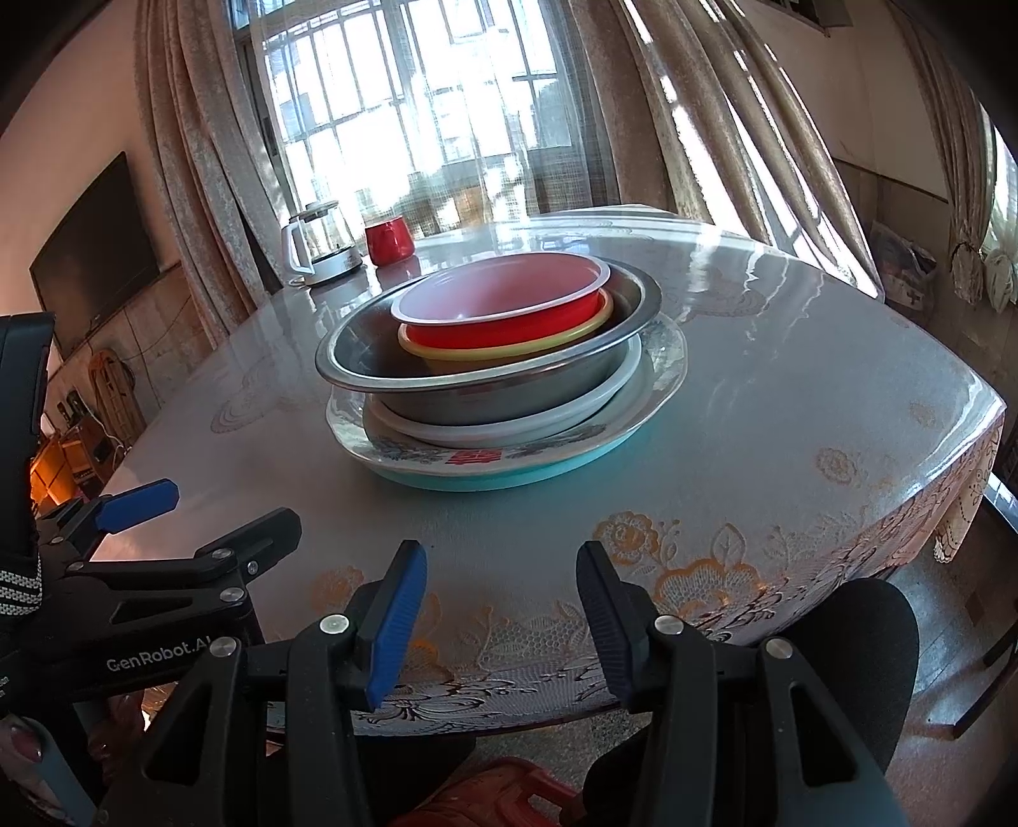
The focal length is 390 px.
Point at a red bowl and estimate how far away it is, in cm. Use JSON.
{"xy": [542, 322], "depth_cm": 15.7}
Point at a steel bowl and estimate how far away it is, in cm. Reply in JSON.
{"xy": [362, 357], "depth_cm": 19.6}
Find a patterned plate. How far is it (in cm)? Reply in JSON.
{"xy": [415, 463], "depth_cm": 14.9}
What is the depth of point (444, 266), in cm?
56.0
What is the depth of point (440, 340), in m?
0.167
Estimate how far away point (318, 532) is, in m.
0.182
